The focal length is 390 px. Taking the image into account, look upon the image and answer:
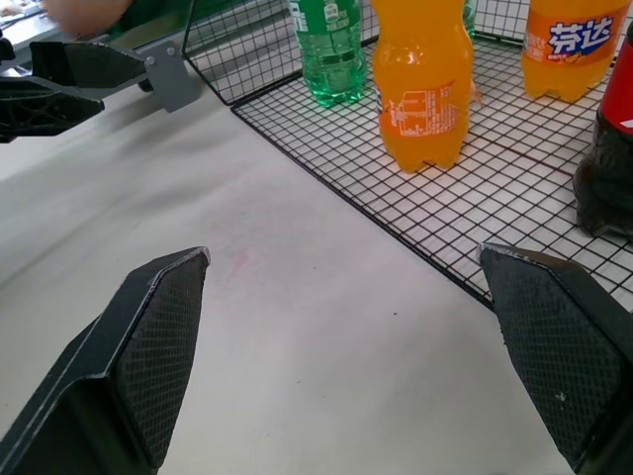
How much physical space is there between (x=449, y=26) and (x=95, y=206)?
0.301 meters

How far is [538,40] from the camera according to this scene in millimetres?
277

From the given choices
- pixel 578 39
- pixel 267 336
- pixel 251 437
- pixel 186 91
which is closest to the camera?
pixel 251 437

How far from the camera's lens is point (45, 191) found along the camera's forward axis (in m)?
0.366

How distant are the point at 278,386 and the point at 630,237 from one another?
0.648 feet

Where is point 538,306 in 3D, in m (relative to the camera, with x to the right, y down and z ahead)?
(0.045, 0.014, 0.076)

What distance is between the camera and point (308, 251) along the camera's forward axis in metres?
0.243

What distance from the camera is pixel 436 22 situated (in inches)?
8.45

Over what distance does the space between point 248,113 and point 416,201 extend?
219 millimetres

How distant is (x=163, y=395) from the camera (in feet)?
0.233

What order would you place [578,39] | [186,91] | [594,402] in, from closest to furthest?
[594,402] → [578,39] → [186,91]

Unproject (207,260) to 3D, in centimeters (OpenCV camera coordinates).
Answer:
(-2.7, 0.6, 10.2)

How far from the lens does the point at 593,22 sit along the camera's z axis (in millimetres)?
258

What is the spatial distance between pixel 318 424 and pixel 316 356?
0.032 m

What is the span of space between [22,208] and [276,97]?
0.266 metres

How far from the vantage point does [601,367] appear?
6.0cm

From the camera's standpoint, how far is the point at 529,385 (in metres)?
0.080

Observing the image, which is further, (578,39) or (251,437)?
(578,39)

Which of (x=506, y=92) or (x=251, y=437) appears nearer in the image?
(x=251, y=437)

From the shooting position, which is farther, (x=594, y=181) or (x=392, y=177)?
(x=392, y=177)

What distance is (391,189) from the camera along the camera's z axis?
0.887 ft

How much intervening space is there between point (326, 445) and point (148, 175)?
0.927 ft

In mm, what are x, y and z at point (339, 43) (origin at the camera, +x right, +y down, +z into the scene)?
(24, -167, 333)
